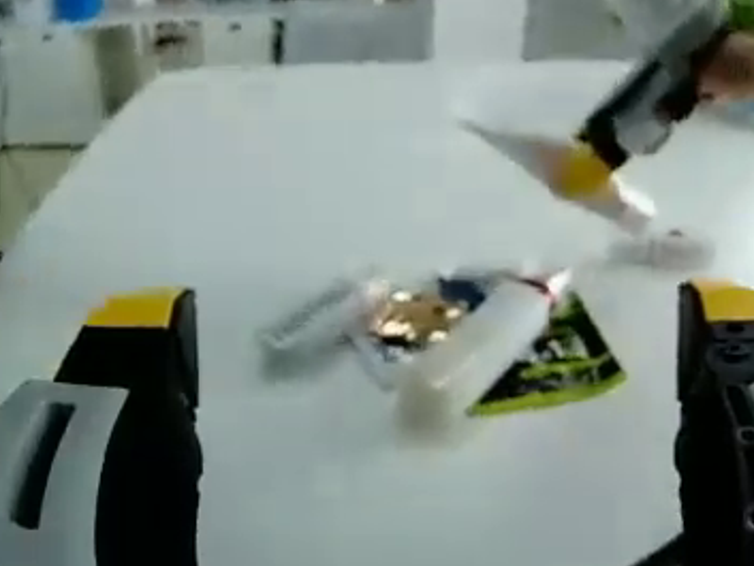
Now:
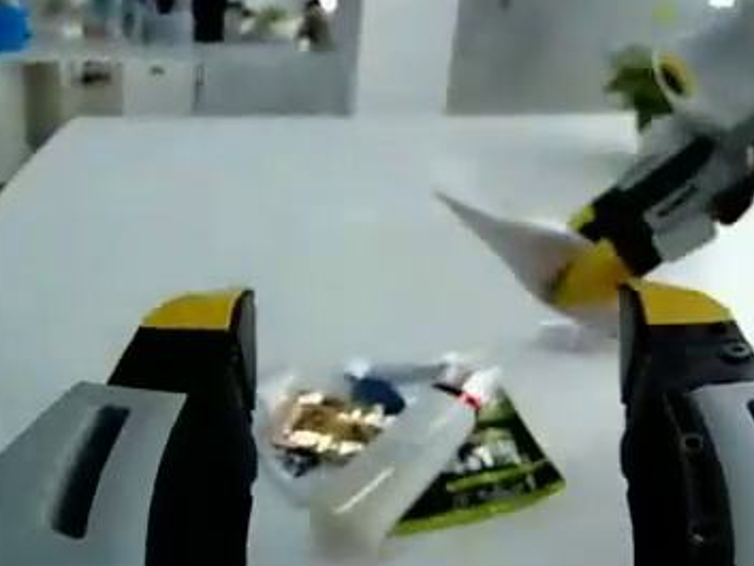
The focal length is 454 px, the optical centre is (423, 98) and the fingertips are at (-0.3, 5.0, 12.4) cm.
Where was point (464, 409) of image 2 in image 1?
[539, 307]
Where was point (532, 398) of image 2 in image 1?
[600, 300]
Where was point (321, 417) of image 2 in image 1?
[411, 311]
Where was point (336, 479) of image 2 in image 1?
[420, 366]
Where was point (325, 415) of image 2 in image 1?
[415, 309]
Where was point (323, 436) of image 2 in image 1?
[412, 327]
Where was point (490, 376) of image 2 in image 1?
[563, 279]
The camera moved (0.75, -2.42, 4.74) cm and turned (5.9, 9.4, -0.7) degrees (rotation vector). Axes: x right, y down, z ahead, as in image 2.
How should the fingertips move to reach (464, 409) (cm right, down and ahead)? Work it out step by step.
Match in image 1: (539, 307)
Lens distortion: too large to triangulate
Estimated depth ≈ 23.6 cm
Right of the camera ≈ 2.5 cm
Down from the camera ≈ 19.5 cm
From the fingertips = (right, down, depth) - fingertips = (2.5, 19.5, 23.6) - (-0.3, 5.0, 12.4) = (2.8, 14.5, 11.2) cm
Would closing now pinch that exact spot? no
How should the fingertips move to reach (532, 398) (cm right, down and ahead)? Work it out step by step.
Match in image 1: (600, 300)
Lens distortion: too large to triangulate
Estimated depth ≈ 28.8 cm
Right of the camera ≈ 8.4 cm
Down from the camera ≈ 23.2 cm
From the fingertips = (right, down, depth) - fingertips = (8.4, 23.2, 28.8) - (-0.3, 5.0, 12.4) = (8.7, 18.2, 16.4) cm
Would closing now pinch that exact spot? no
